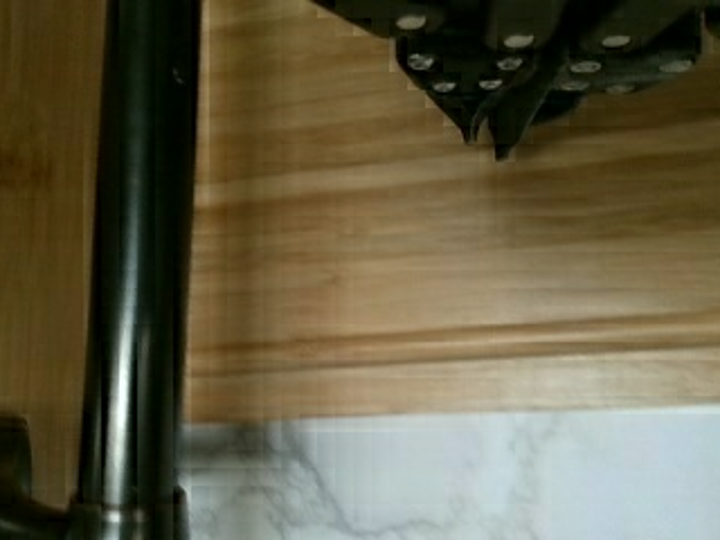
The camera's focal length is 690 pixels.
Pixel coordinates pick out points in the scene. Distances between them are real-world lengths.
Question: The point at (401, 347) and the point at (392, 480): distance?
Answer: My estimate is 0.047 meters.

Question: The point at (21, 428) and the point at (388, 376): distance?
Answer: My estimate is 0.106 meters.

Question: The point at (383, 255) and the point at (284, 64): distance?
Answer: My estimate is 0.072 meters.

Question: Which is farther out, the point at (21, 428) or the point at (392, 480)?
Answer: the point at (392, 480)

